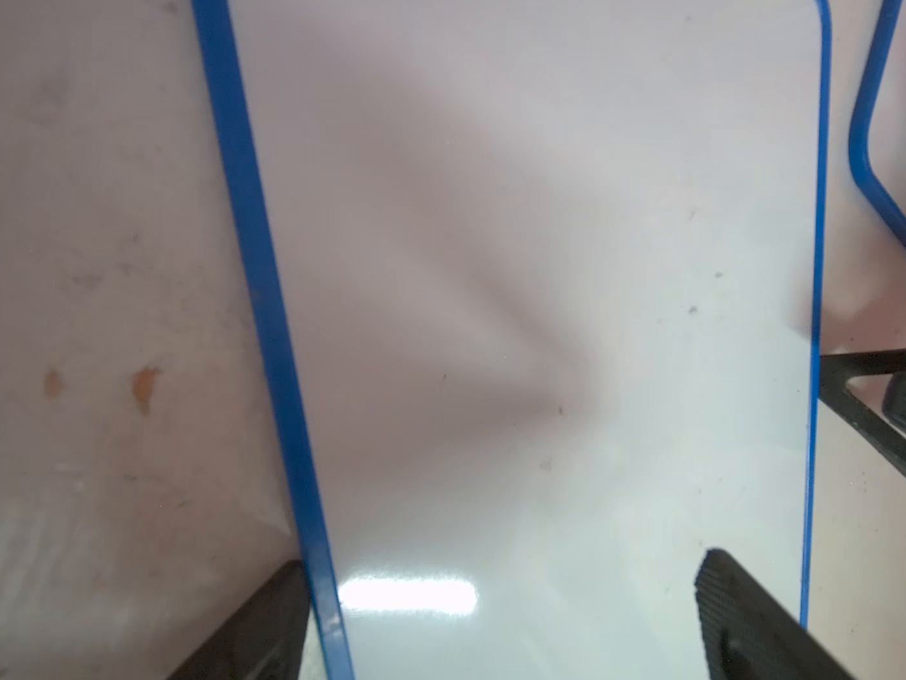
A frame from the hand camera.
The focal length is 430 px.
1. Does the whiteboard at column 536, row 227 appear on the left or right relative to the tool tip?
right
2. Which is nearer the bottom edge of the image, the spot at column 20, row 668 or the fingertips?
the spot at column 20, row 668
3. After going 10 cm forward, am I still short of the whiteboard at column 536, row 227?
no
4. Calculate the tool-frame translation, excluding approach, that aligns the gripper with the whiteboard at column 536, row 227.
1.3 cm right, 6.1 cm up
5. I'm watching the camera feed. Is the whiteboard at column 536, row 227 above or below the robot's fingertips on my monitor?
above
